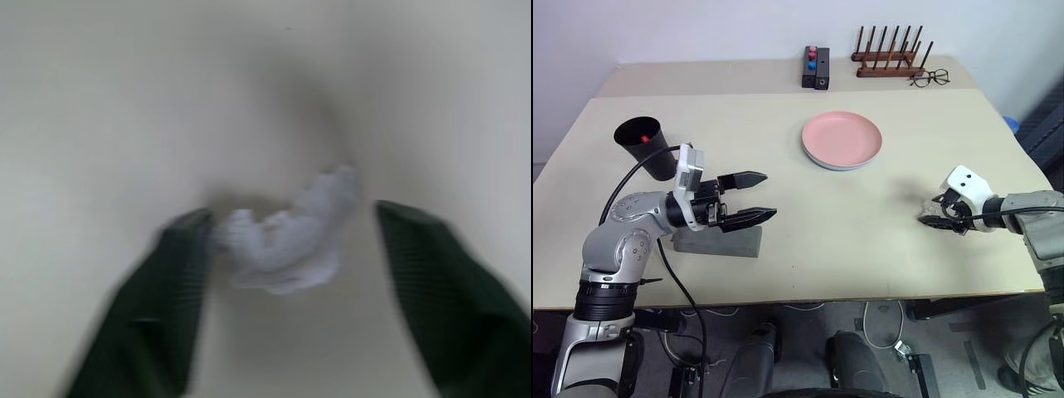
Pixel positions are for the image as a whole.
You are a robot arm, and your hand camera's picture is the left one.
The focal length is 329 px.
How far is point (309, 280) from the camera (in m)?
0.096
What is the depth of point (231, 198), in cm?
10.4
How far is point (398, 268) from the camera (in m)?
0.084
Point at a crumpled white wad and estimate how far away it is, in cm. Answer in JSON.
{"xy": [287, 249], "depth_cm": 9.5}
